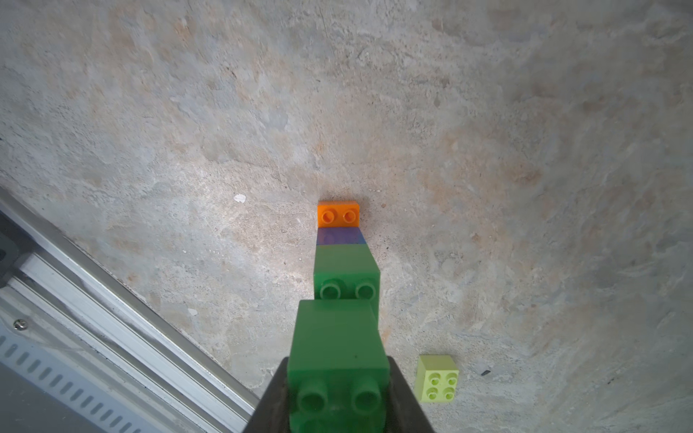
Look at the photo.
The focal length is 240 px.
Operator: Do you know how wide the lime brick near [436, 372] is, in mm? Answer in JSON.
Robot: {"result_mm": 37}
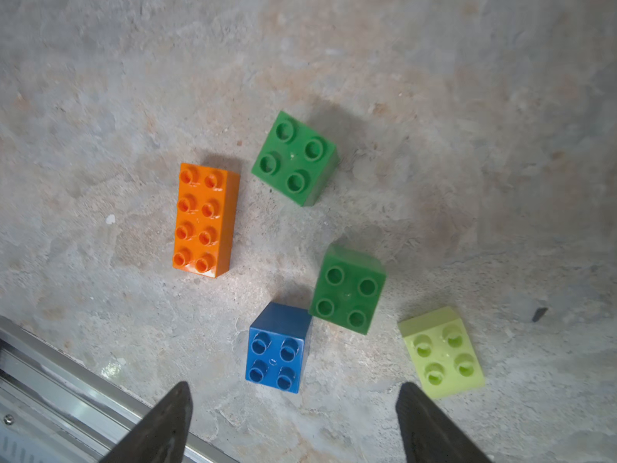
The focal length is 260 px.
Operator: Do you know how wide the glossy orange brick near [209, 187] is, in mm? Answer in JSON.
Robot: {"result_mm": 35}
